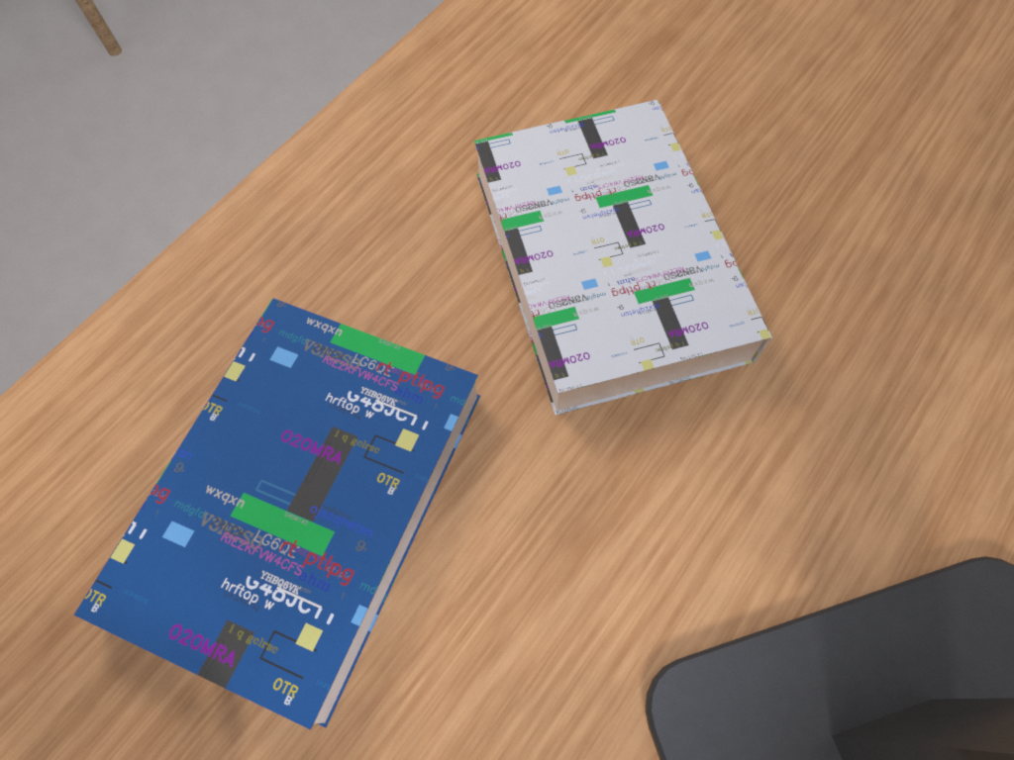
(1) Who's closer to the camera, the surface at (x=132, y=222) or the book at pixel (x=615, y=256)?
Solution: The book at pixel (x=615, y=256).
(2) How much is the distance from the book at pixel (x=615, y=256) to the surface at (x=320, y=717) (m)? Round it.
Solution: About 0.30 metres.
(3) Please tell me whether the surface at (x=0, y=77) or the surface at (x=237, y=221) is farther from the camera.
Solution: The surface at (x=0, y=77).
(4) Which one is deeper in the image, the surface at (x=320, y=717) or the surface at (x=586, y=244)?
Solution: The surface at (x=586, y=244).
(5) Report the depth value at the surface at (x=123, y=596). Measure in m. Round it.
Solution: About 0.36 metres.
